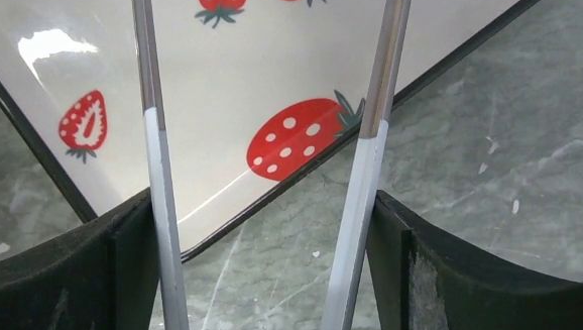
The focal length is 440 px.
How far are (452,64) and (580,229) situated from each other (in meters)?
0.134

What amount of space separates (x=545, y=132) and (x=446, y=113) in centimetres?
6.4

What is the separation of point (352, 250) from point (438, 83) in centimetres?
18.3

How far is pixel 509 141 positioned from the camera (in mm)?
277

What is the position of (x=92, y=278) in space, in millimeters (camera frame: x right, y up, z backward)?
(-41, -23, -90)

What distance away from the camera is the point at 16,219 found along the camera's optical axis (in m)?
0.280

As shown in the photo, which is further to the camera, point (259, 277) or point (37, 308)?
point (259, 277)

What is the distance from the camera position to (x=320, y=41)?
274 mm

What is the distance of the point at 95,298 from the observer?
9.1cm

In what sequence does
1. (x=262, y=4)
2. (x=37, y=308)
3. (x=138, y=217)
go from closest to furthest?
1. (x=37, y=308)
2. (x=138, y=217)
3. (x=262, y=4)

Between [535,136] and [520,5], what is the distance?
0.267 feet

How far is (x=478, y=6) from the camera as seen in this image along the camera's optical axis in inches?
10.66

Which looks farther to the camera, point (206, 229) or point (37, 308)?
point (206, 229)

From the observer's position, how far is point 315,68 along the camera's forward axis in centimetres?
27.5

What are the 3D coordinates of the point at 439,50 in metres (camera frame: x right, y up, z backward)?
(0.093, 0.072, -0.273)

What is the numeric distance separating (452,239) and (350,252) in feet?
0.120

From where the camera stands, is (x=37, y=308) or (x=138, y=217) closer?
(x=37, y=308)

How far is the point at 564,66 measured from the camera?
0.276 metres

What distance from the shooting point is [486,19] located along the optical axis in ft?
0.884

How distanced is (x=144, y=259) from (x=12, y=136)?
0.704 ft

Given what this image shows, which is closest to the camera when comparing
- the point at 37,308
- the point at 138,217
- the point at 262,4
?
the point at 37,308

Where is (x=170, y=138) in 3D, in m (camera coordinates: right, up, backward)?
(-0.077, 0.017, -0.277)

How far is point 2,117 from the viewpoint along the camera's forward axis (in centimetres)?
27.8
